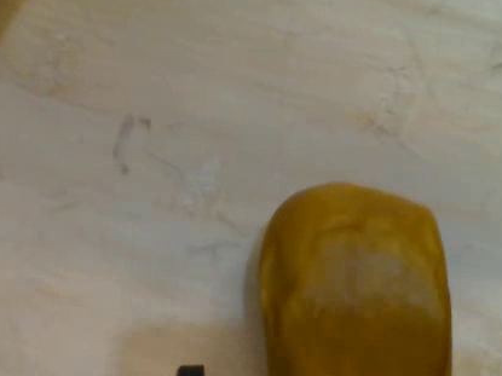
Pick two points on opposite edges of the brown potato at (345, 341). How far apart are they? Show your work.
True span ~ 5.3 cm
Edge pixels: (266, 347), (451, 334)
Apparent span = sqrt((451 - 266)**2 + (347 - 334)**2) = 185 px
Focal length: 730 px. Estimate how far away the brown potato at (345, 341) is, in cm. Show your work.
Depth = focal length * true span / apparent span = 730 * 5.3 / 185 = 20.9 cm
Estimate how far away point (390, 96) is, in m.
0.269
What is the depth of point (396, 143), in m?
0.266
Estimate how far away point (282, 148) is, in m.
0.271
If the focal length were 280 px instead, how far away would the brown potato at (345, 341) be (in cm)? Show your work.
Depth = focal length * true span / apparent span = 280 * 5.3 / 185 = 8.0 cm
